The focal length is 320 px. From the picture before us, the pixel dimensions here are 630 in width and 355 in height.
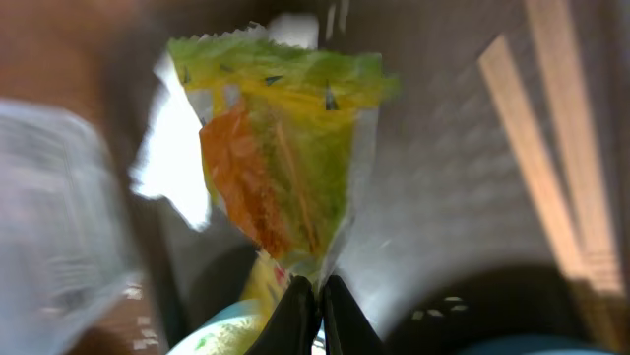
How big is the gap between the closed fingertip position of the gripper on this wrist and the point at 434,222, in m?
0.128

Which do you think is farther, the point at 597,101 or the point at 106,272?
the point at 597,101

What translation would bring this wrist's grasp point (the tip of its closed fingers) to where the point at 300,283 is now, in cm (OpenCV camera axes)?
(-0.4, -0.6, -1.1)

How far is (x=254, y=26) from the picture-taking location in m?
0.188

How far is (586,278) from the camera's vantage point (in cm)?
20.2

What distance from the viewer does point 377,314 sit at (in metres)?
0.206

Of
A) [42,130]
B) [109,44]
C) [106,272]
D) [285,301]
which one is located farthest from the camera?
[109,44]

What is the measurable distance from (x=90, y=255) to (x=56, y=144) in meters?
0.057

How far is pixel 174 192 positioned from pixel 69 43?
0.109 metres

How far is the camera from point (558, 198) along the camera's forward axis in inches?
7.77

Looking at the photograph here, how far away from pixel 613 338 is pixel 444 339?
10.8 centimetres

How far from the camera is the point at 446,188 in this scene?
19.7cm

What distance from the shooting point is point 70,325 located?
13.9 cm

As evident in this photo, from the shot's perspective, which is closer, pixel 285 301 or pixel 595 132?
pixel 285 301

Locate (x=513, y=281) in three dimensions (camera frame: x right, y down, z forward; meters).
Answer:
(0.125, 0.066, 0.203)

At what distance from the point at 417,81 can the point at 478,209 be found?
0.088 meters

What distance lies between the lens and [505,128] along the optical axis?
19.3 centimetres

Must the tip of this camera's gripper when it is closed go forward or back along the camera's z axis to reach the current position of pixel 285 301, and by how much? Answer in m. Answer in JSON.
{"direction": "back", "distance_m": 0.021}

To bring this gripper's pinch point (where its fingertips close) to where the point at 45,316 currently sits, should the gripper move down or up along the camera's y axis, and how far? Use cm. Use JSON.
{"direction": "down", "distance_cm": 2.1}

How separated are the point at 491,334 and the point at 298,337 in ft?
0.657

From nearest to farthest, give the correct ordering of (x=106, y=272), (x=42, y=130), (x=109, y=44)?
1. (x=42, y=130)
2. (x=106, y=272)
3. (x=109, y=44)

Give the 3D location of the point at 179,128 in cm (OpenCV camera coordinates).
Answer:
(-8.3, -3.0, 19.2)

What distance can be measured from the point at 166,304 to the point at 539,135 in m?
0.257

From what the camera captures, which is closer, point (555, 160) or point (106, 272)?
point (106, 272)

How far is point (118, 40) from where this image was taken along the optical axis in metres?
0.190

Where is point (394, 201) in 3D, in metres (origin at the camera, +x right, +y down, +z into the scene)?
(0.047, 0.015, 0.198)

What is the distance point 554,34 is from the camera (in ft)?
0.614
